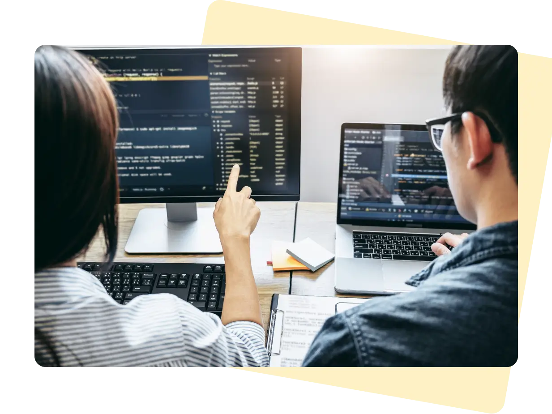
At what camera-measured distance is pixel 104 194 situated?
0.75m

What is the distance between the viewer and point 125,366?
0.74 m

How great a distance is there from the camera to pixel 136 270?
3.25 ft

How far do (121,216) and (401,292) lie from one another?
0.70m

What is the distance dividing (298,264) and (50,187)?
525 millimetres

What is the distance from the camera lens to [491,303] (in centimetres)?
76

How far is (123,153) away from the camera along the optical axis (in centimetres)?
103

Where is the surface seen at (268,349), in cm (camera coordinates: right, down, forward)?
(-1, 26, 87)

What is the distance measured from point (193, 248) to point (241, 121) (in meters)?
0.31

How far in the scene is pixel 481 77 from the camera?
777 millimetres

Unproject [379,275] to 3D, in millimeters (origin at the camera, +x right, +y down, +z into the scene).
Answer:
(222, 148, 1010)

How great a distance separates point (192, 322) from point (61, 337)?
208 mm

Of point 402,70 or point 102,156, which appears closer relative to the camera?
point 102,156

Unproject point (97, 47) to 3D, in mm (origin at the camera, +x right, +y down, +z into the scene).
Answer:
(-355, -317, 933)

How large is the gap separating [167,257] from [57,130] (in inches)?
16.6

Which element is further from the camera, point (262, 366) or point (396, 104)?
point (396, 104)

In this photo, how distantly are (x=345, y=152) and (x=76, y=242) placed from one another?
61cm

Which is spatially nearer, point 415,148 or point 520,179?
point 520,179

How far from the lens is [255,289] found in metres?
0.90

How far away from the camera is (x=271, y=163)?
3.45 ft

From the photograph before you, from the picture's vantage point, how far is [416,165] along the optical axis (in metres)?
1.08
